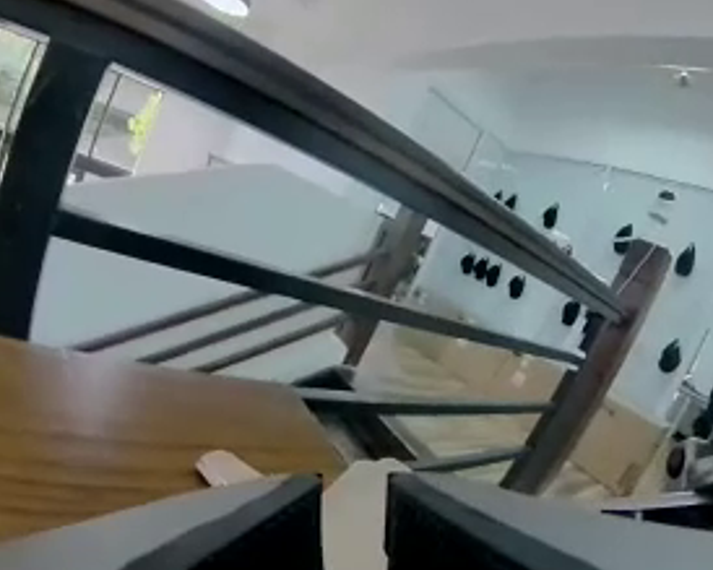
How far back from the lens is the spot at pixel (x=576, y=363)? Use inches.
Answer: approximately 45.7 in
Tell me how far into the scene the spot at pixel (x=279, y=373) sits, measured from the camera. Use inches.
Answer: approximately 97.4 in
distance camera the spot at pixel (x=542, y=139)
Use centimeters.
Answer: approximately 397.7 cm
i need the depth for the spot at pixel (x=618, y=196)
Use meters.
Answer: approximately 3.287 m
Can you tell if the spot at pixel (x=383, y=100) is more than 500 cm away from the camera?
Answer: no
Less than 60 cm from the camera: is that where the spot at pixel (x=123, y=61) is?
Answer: yes
